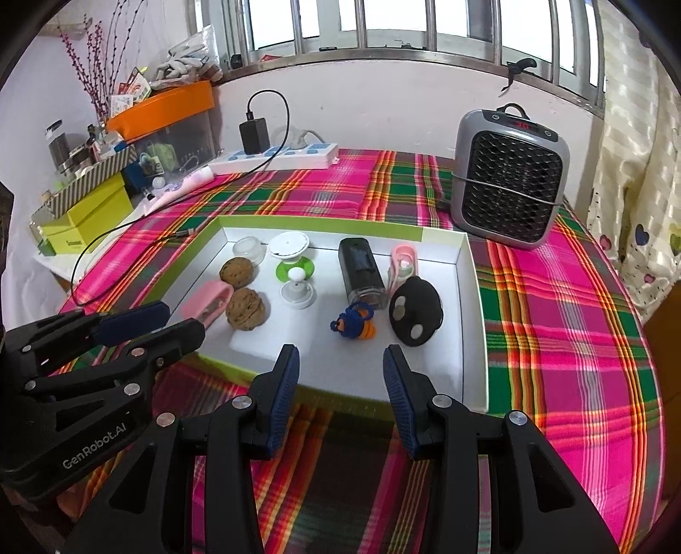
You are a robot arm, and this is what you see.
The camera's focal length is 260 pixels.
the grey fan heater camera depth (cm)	18.5
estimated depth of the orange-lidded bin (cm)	34.6
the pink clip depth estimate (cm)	17.6
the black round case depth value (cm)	15.6
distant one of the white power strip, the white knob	white power strip
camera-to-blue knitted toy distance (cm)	16.4
